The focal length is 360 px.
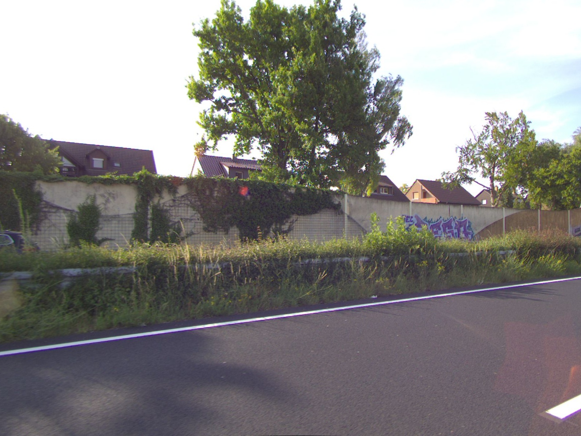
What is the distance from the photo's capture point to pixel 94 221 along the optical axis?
16544 millimetres

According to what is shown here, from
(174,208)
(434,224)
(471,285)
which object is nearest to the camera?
(471,285)

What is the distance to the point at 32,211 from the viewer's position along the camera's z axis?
1545cm

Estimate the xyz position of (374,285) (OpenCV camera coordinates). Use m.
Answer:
(1.81, 1.38, 7.63)

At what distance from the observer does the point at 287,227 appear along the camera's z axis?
840 inches

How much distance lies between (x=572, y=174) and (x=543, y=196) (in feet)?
12.3

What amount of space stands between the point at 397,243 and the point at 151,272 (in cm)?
583

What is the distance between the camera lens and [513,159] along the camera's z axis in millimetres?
35953

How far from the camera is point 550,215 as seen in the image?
1437 inches

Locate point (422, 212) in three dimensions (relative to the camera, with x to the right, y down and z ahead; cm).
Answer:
(1010, -40, 2716)

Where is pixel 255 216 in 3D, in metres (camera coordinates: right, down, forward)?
(-1.98, -0.09, 20.17)

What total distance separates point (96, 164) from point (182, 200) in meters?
27.8

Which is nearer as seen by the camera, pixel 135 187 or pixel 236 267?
pixel 236 267

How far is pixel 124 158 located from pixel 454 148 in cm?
3838

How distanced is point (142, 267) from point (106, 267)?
21.1 inches

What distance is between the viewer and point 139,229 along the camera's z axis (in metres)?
17.4

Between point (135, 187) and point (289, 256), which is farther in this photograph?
point (135, 187)

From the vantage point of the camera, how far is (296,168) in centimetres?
2690

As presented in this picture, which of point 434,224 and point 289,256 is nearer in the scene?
point 289,256

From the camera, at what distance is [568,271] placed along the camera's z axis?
11.0 metres

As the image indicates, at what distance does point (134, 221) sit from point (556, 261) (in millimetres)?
17218

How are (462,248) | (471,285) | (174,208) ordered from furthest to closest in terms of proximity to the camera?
1. (174,208)
2. (462,248)
3. (471,285)

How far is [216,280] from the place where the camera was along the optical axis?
6549 millimetres
